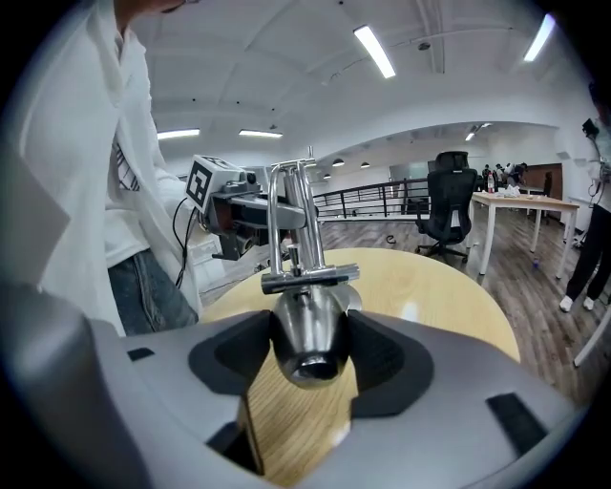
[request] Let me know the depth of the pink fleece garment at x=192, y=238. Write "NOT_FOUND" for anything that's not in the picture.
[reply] NOT_FOUND
[request] Locate a round table with one point. Write "NOT_FOUND" for anything that's not in the picture.
[reply] x=431, y=287
